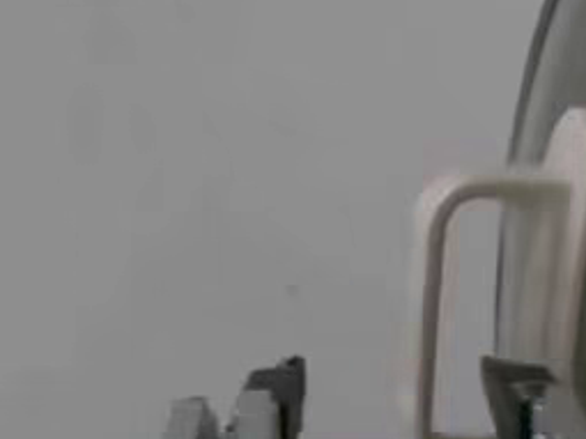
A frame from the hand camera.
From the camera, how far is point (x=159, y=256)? 0.528 metres
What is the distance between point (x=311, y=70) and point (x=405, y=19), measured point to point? 0.072 metres
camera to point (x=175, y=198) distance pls 0.523 metres
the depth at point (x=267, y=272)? 0.527 metres
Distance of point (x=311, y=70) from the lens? 0.510 metres
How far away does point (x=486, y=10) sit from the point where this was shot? 0.502 metres
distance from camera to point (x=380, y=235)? 0.522 metres
